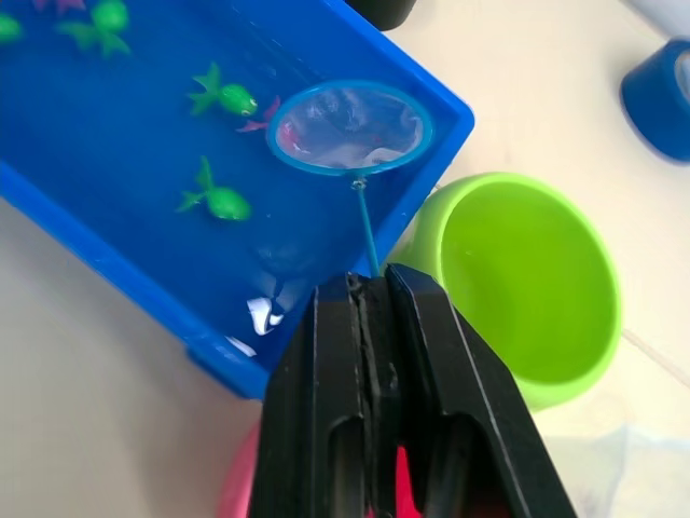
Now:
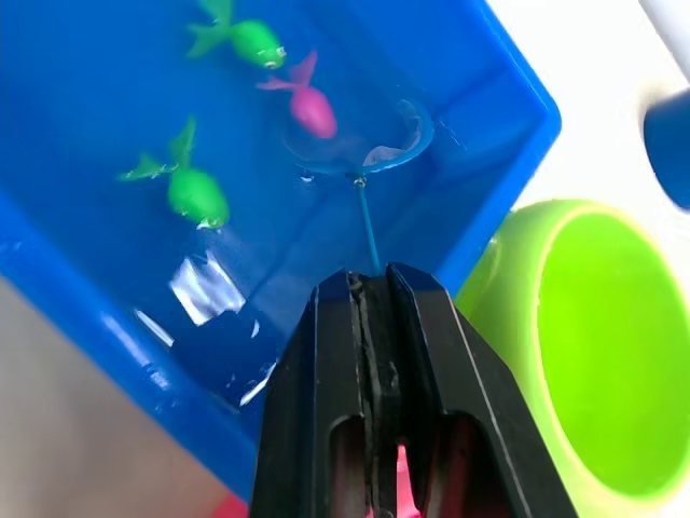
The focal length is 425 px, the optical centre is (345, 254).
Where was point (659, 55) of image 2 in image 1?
[636, 32]
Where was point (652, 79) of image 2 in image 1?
[632, 55]
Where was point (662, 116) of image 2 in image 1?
[644, 87]
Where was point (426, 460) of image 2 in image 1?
on the gripper
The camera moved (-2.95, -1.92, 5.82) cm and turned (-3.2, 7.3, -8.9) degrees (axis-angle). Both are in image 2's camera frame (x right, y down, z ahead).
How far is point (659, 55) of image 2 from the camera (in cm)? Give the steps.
In image 1: (636, 32)
Lens distortion: small
Without the rotation = (636, 32) rotated by (3.2, -7.3, 8.9) degrees = (599, 62)
Parallax in x = 599 - 659 = -60 px
Pixels from centre = 599 - 345 = 254 px
Depth = (focal length * move right - pixels from centre * move ahead) / parallax = (425 * (-2.95) - 254 * 5.82) / (-60) = (-1253.75 - 1478.28) / (-60) = -2732.03 / (-60) = 45.5 cm
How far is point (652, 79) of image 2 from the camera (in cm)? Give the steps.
In image 1: (632, 55)
Lens distortion: small
Without the rotation = (632, 55) rotated by (3.2, -7.3, 8.9) degrees = (592, 83)
Parallax in x = 592 - 652 = -60 px
Pixels from centre = 592 - 345 = 247 px
Depth = (focal length * move right - pixels from centre * move ahead) / parallax = (425 * (-2.95) - 247 * 5.82) / (-60) = (-1253.75 - 1437.54) / (-60) = -2691.29 / (-60) = 44.9 cm
